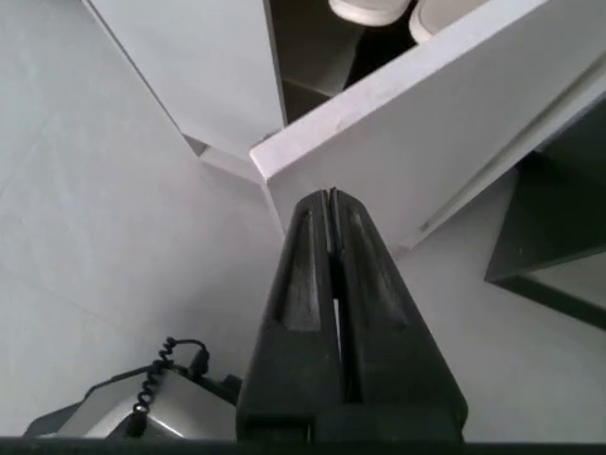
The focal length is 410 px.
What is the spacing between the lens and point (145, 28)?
53.6 cm

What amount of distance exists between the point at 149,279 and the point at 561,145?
3.161 feet

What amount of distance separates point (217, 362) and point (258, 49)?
74.5 centimetres

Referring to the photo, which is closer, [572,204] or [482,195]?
[572,204]

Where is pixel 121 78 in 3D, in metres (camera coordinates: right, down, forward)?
(-0.497, -0.407, 1.126)

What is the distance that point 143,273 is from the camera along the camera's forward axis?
103.1 centimetres

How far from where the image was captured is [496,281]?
0.92m

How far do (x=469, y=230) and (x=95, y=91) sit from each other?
1.05 metres

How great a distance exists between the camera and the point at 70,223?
106.7 cm

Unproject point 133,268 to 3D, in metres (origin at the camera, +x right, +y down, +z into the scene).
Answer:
(-0.426, 0.102, 1.035)

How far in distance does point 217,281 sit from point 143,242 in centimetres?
21.8

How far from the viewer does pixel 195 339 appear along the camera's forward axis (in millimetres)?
997

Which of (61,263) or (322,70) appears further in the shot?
(61,263)

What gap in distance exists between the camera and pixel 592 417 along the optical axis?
0.91m

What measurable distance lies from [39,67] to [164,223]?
0.59 meters

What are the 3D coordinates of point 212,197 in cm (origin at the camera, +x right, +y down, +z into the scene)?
(-23.0, -7.6, 105.3)

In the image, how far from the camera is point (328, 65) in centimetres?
67.0

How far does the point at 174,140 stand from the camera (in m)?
1.08

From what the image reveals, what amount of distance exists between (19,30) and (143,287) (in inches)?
33.11

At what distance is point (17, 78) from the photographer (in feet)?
3.77

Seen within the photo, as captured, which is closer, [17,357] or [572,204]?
[572,204]
